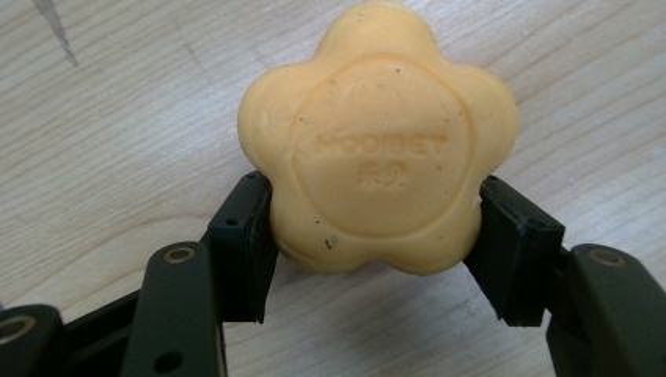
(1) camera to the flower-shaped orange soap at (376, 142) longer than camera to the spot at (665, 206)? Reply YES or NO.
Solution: NO
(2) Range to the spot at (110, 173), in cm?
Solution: 11.3 centimeters
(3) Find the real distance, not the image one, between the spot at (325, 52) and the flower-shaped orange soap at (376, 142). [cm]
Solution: 2.1 centimeters
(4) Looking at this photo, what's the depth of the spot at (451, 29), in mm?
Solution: 101 millimeters
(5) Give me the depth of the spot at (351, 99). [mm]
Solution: 61 millimeters
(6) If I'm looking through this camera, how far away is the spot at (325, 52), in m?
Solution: 0.066 meters
